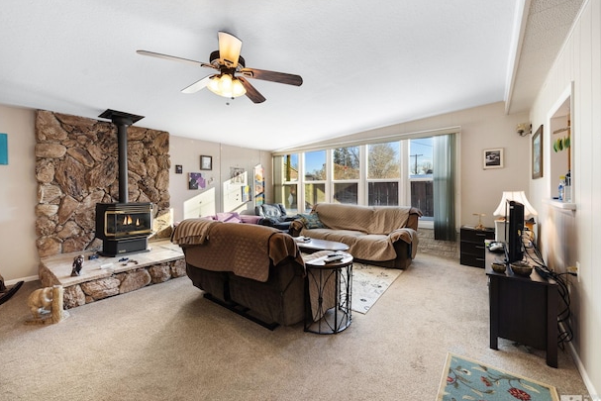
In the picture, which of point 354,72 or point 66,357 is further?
point 354,72

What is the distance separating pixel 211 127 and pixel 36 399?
13.5ft

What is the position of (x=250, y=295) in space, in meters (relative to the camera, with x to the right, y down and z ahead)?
(-0.47, 0.89, 2.37)

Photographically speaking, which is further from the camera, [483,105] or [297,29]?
[483,105]

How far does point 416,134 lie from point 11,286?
6.69m

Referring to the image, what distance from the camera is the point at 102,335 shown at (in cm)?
226

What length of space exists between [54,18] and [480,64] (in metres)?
4.18

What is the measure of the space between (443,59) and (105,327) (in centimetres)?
447

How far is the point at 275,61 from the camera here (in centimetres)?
276

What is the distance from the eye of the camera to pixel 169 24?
211 centimetres

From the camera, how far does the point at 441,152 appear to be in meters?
4.64

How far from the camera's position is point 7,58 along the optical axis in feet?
7.80

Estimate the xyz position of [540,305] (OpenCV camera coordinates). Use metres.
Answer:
(1.74, 0.76, 1.81)

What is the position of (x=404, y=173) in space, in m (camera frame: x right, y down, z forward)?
(2.15, -0.55, 5.17)

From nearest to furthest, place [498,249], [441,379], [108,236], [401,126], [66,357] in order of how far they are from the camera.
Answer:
[441,379] → [66,357] → [498,249] → [108,236] → [401,126]

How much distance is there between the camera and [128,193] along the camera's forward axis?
14.2ft

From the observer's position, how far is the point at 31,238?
3615 millimetres

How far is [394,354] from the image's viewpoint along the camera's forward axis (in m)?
1.92

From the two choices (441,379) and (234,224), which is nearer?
(441,379)

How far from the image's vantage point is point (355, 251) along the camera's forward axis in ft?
14.0

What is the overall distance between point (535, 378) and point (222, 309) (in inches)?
102

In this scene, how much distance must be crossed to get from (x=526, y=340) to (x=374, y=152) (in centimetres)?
430

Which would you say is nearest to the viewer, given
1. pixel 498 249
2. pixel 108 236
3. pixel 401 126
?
pixel 498 249
